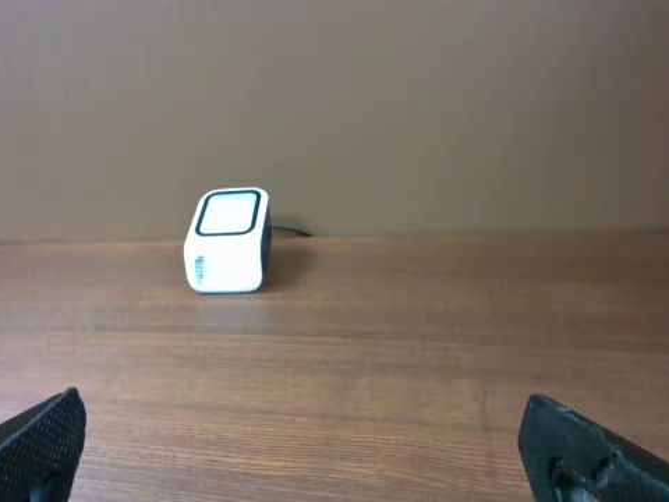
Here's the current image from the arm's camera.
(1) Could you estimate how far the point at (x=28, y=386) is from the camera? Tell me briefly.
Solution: The range from the camera to the point at (x=28, y=386) is 38.5 cm.
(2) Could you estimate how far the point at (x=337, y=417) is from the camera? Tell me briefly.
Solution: The range from the camera to the point at (x=337, y=417) is 34.0 cm.
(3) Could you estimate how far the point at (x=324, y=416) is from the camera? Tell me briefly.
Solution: The range from the camera to the point at (x=324, y=416) is 34.1 cm.
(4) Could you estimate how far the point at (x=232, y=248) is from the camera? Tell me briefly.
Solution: The range from the camera to the point at (x=232, y=248) is 49.5 cm.
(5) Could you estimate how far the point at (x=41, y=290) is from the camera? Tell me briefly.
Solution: The range from the camera to the point at (x=41, y=290) is 54.8 cm.
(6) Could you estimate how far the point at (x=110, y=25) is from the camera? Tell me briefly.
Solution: The range from the camera to the point at (x=110, y=25) is 53.6 cm.
